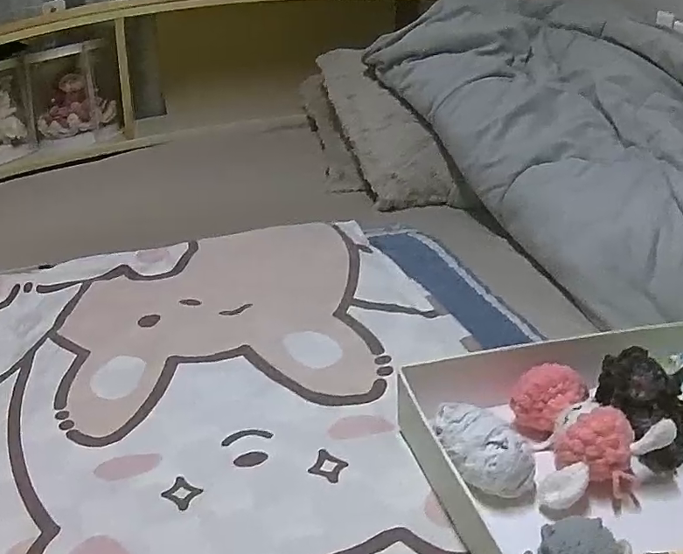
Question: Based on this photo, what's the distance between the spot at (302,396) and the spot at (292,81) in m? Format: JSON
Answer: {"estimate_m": 1.146}

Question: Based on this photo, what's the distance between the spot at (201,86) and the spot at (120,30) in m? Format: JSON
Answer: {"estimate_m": 0.356}

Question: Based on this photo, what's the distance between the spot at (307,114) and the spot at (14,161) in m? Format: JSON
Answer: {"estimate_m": 0.588}

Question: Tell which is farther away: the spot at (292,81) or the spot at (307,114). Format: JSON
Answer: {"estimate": "spot at (292,81)"}

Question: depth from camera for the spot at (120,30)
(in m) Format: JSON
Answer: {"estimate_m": 1.119}

